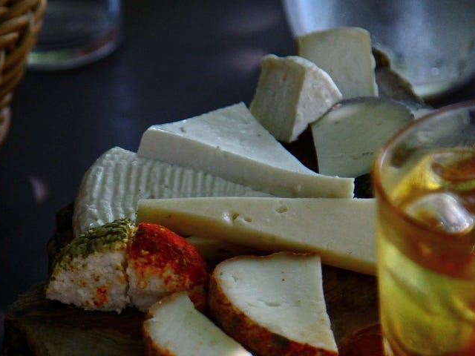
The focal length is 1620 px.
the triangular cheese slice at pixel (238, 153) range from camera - 57.5 centimetres
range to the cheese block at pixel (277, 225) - 53.7 centimetres
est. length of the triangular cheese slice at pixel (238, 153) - 7.5 centimetres
